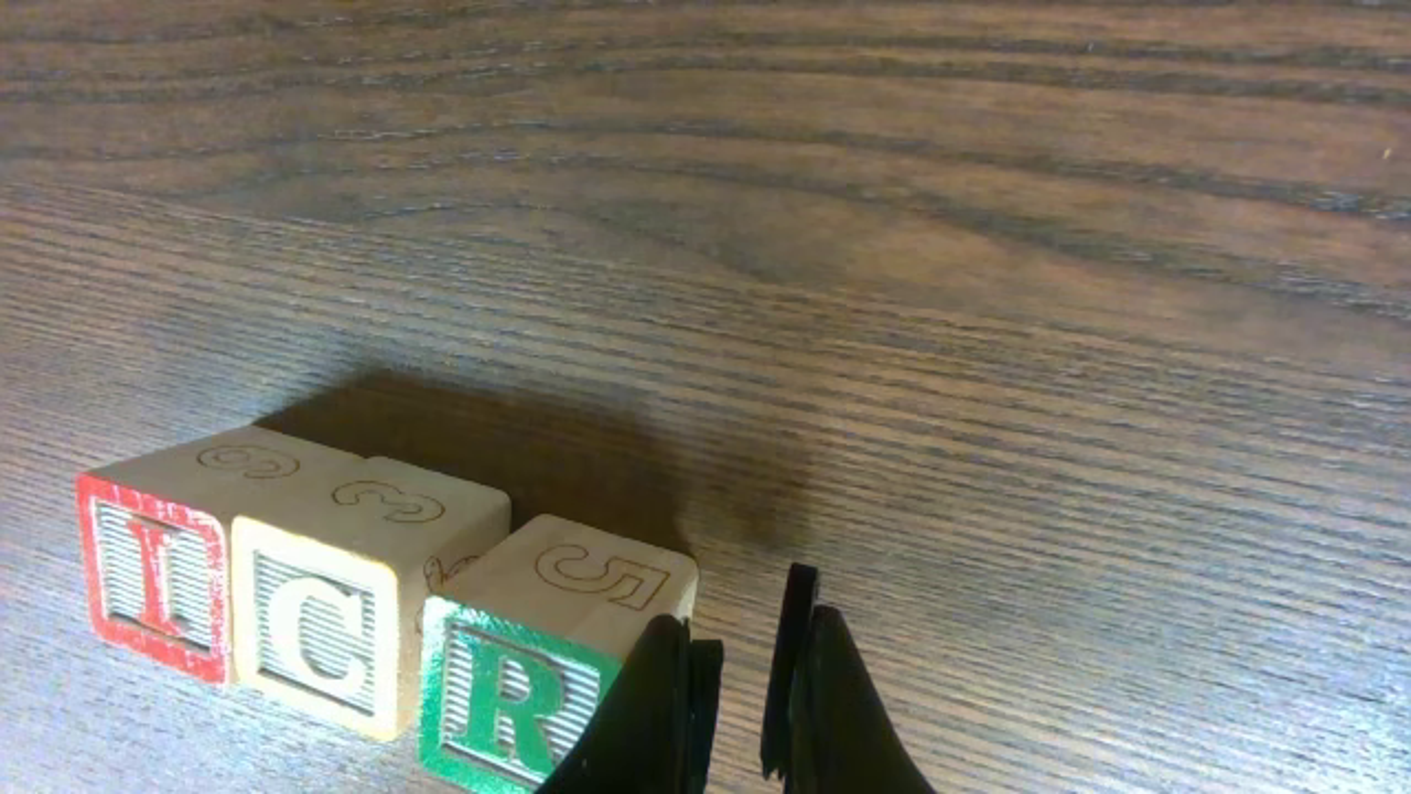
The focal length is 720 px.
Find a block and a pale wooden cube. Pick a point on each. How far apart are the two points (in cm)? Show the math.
Block: at (349, 548), depth ≈ 9.9 cm
Pale wooden cube: at (164, 499), depth ≈ 10.7 cm
Difference across the image ≈ 3.2 cm
Depth difference = 10.7 − 9.9 = 0.8 cm
Straight-line distance = √(difference across the image² + depth difference²) = √(3.2² + 0.8²) = 3.3 cm
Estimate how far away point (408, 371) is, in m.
0.124
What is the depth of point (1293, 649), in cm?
9.4
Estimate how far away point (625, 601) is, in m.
0.101
